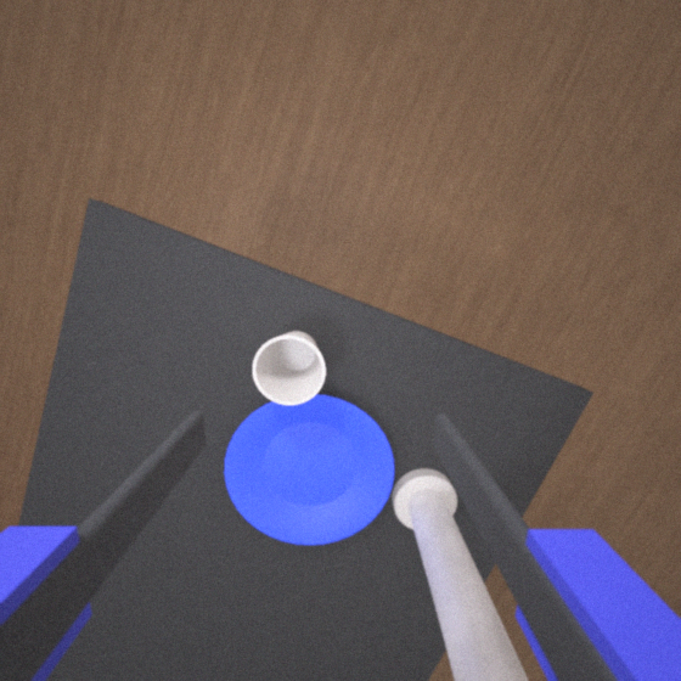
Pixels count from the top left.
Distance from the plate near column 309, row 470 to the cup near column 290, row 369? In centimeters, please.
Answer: 15.1 centimeters
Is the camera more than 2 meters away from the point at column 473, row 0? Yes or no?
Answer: no
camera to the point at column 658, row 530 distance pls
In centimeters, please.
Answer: 162.6 centimeters
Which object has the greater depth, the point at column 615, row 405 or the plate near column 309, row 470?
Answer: the point at column 615, row 405
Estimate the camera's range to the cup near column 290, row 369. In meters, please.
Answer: 0.456 meters
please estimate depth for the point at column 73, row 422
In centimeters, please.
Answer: 47.0 centimeters
